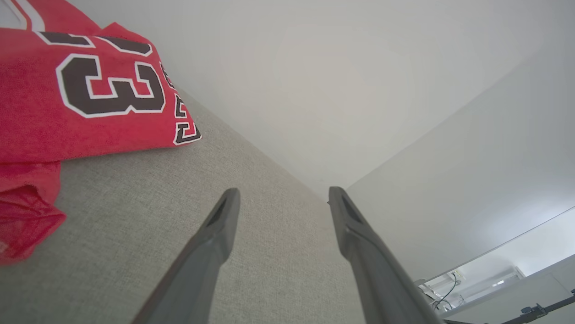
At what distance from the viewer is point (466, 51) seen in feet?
1.668

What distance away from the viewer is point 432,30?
478 mm

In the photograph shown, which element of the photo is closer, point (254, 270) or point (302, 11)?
point (254, 270)

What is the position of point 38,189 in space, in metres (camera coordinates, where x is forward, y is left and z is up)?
(0.124, 0.147, -0.016)

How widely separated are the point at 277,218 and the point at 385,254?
23.7 centimetres

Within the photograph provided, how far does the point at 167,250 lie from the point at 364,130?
0.602m

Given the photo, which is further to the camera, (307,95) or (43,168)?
(307,95)

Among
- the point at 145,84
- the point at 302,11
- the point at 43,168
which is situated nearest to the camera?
the point at 43,168

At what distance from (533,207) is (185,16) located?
4.930ft

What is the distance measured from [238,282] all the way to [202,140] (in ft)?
0.588

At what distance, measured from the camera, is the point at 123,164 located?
198 mm

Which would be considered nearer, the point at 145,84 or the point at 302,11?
the point at 145,84

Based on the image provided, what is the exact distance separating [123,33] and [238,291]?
25.5cm

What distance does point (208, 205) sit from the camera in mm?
233

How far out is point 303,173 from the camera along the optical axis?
29.94 inches

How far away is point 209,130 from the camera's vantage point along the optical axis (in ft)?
1.059

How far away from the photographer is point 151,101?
0.636ft

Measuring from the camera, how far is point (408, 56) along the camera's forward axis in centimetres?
51.4

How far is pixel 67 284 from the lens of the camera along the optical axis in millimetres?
130

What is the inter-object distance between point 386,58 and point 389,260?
1.859 ft

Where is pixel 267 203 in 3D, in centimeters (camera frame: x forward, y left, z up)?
(30.1, 2.6, -5.5)

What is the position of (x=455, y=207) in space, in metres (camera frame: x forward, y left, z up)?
(0.949, -0.723, -0.197)

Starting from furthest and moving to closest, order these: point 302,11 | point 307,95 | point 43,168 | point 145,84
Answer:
point 307,95 → point 302,11 → point 145,84 → point 43,168
